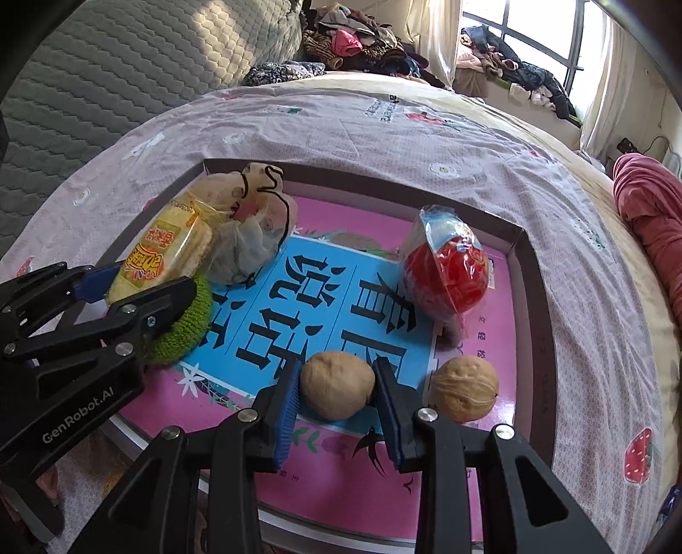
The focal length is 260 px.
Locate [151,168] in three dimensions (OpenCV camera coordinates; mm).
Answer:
(-260, -180, 260)

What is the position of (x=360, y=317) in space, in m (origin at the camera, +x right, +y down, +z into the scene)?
(0.013, 0.011, 0.152)

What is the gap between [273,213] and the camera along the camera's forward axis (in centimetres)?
16.1

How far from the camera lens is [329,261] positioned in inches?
6.86

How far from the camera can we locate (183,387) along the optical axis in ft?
0.393

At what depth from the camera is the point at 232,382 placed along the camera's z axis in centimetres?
12.5

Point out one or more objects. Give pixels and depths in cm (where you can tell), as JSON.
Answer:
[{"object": "green knitted ring", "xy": [188, 324]}, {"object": "walnut", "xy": [335, 390], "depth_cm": 9.8}, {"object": "shallow box", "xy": [528, 264], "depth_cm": 15.8}, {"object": "white drawstring pouch", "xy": [252, 230], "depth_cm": 15.1}, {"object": "clear bag", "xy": [447, 273]}, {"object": "yellow snack packet", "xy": [166, 252], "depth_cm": 11.6}]

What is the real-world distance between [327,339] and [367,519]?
0.099 meters

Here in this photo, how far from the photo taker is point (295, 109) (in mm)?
364

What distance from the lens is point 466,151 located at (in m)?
0.297

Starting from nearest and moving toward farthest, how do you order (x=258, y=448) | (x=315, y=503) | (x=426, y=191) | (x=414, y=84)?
(x=258, y=448)
(x=315, y=503)
(x=426, y=191)
(x=414, y=84)

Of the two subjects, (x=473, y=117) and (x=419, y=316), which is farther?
(x=473, y=117)

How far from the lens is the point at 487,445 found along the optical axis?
0.061m

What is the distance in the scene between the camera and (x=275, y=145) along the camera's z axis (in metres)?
0.262

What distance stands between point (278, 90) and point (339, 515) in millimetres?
733

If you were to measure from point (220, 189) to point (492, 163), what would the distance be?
340 mm

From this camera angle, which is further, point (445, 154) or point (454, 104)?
point (454, 104)

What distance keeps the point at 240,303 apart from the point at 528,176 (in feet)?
1.380
